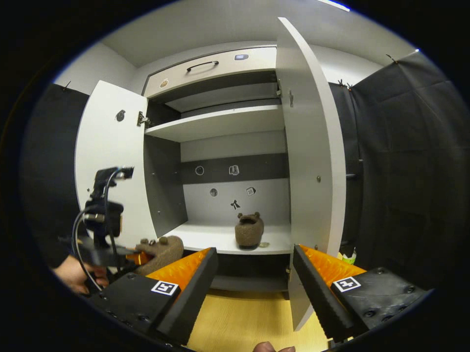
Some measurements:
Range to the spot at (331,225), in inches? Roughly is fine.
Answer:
5 inches.
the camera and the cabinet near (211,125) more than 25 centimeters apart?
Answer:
Yes.
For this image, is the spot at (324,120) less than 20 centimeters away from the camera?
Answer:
Yes.
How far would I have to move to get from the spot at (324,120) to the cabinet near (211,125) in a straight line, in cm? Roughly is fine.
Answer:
43 centimeters.
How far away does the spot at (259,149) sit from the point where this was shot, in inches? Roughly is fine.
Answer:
27 inches.
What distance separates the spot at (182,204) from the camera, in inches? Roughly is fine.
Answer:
29 inches.
